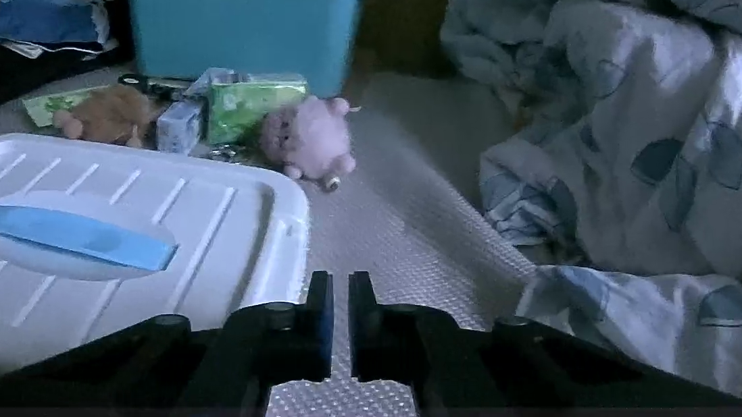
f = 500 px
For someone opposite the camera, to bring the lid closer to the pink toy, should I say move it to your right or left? left
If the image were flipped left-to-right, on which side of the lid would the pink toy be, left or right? left
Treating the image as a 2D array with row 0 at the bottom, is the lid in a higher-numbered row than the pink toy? no
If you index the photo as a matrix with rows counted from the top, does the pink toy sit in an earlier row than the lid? yes
